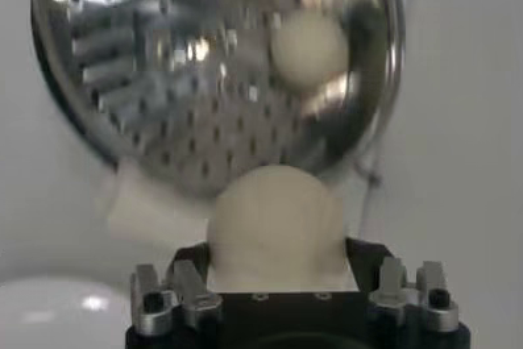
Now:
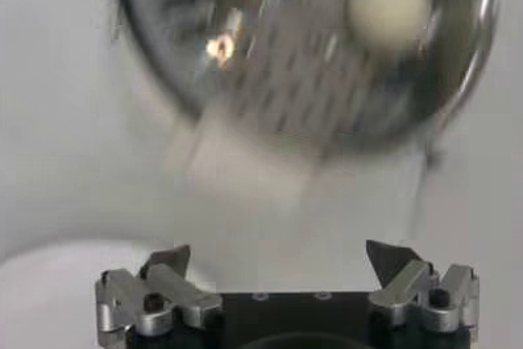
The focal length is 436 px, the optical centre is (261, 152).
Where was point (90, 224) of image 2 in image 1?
[38, 260]
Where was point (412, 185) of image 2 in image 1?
[359, 202]
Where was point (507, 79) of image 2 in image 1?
[442, 100]
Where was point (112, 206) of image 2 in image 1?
[60, 241]
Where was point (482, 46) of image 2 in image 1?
[392, 86]
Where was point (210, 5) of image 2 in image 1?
[133, 58]
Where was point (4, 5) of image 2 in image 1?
out of view
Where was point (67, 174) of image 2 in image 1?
[14, 214]
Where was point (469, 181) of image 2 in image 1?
[408, 198]
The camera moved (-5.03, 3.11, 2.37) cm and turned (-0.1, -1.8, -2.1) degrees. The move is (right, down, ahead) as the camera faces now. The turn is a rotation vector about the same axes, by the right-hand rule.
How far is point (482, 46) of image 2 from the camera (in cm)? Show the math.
Match in image 1: (392, 86)
Lens distortion: small
Without the rotation = (392, 86) rotated by (0.1, 1.8, 2.1) degrees = (409, 90)
Disparity in x = 409 − 482 = -73 px
Pixels from centre = 409 − 261 = 148 px
Depth = (focal length × move right − pixels from centre × move ahead) / disparity = (436 × (-5.03) − 148 × 2.37) / (-73) = (-2193.08 − 350.76) / (-73) = -2543.84 / (-73) = 34.8 cm
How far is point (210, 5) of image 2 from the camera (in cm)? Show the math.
Match in image 1: (133, 58)
Lens distortion: small
Without the rotation = (133, 58) rotated by (0.1, 1.8, 2.1) degrees = (151, 54)
Disparity in x = 151 − 210 = -59 px
Pixels from centre = 151 − 261 = -110 px
Depth = (focal length × move right − pixels from centre × move ahead) / disparity = (436 × (-5.03) − (-110) × 2.37) / (-59) = (-2193.08 − (-260.7)) / (-59) = -1932.38 / (-59) = 32.8 cm
